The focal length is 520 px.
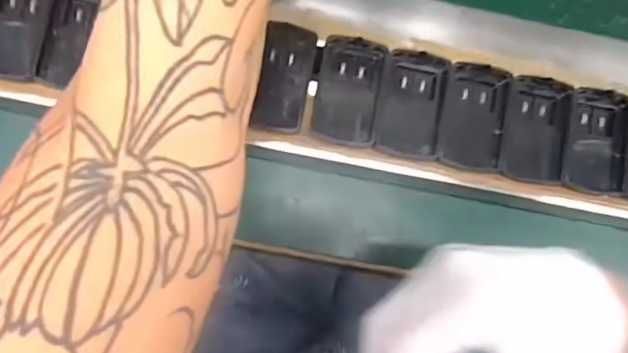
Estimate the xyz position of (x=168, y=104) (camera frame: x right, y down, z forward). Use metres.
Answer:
(-0.045, -0.022, 0.162)

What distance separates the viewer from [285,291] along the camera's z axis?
49.8 centimetres

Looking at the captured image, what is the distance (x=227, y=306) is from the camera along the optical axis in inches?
18.50

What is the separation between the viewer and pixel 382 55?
13.50 inches

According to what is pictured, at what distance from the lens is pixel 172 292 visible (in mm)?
163

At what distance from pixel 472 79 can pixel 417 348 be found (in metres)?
0.198

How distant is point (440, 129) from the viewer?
34.4cm

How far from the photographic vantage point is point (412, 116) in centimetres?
34.5

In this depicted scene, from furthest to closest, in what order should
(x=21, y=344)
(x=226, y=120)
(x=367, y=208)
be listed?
(x=367, y=208)
(x=226, y=120)
(x=21, y=344)

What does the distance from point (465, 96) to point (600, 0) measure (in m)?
0.179

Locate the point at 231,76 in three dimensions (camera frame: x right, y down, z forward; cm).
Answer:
(-2.8, -3.4, 17.8)

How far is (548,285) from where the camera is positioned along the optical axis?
247mm

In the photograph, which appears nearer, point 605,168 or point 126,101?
point 126,101

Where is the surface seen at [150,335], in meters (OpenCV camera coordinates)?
(-0.050, 0.049, 0.159)

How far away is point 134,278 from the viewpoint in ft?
0.510

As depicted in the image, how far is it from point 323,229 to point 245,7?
24.9cm

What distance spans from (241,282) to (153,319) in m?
0.324

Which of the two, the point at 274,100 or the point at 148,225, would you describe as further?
the point at 274,100

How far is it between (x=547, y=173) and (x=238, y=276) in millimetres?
277

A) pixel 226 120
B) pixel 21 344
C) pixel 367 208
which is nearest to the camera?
pixel 21 344

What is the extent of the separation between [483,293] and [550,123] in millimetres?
173

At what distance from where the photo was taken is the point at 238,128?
0.189 m
